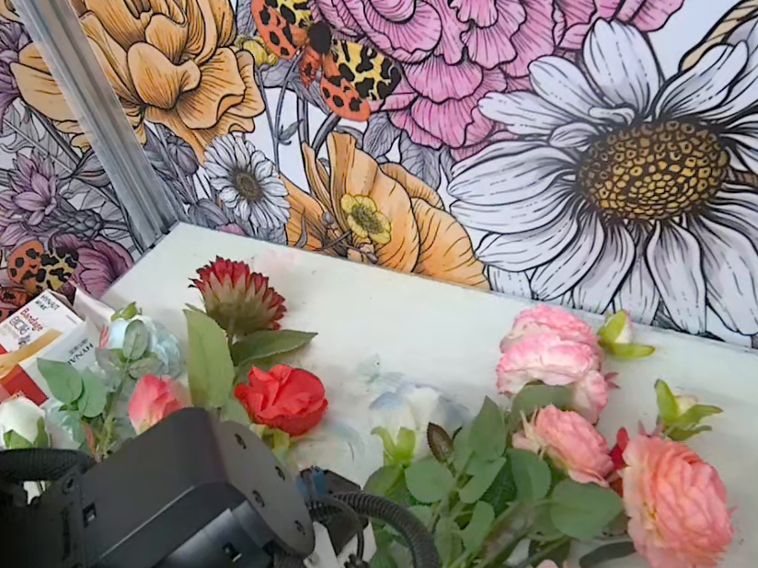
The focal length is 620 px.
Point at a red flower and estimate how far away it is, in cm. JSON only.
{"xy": [282, 397], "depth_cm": 50.6}
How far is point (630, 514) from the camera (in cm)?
36.3
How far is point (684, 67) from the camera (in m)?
0.402
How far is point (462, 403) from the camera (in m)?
0.522
